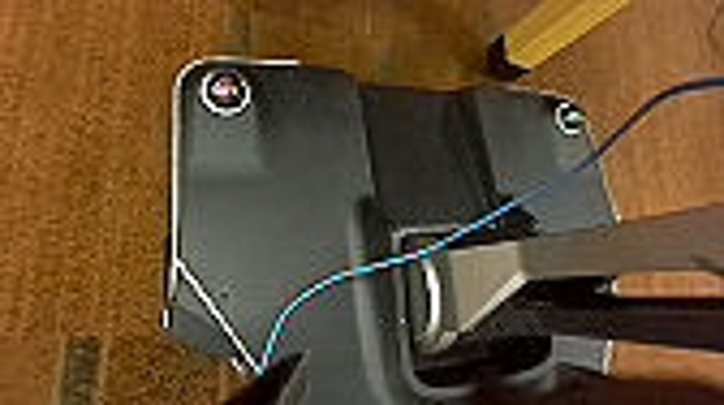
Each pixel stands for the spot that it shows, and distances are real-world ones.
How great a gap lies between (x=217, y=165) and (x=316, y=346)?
0.22 meters

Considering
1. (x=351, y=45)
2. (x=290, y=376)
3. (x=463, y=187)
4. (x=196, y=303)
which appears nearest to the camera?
(x=290, y=376)

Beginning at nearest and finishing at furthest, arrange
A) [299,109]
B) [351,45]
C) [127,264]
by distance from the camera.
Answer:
[299,109]
[127,264]
[351,45]

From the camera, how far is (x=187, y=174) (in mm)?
415

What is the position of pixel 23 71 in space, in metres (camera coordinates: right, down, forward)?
(-0.548, -0.214, 0.635)

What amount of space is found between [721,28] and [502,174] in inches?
58.40

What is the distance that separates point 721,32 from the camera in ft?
4.55

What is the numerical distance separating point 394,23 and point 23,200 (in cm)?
79.5

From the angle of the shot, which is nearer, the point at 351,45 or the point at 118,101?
the point at 118,101

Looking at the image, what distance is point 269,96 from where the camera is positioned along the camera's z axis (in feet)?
1.55

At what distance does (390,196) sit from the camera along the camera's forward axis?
0.51 metres

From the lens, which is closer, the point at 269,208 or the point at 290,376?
the point at 290,376

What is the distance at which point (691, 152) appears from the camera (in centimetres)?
120.0

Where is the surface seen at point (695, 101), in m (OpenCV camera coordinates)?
(1.079, -0.328, 1.263)

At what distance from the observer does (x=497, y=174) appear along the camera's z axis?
0.56 meters

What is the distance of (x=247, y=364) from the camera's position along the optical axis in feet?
1.26

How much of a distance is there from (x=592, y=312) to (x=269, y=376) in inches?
10.64

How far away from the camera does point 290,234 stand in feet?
1.40

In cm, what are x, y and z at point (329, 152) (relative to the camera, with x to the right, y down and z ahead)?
(-3.9, -6.0, 47.3)

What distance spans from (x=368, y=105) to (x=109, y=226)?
46.2 centimetres

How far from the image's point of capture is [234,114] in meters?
0.45

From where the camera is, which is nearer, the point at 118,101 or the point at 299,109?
the point at 299,109

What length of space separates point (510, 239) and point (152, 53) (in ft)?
2.22
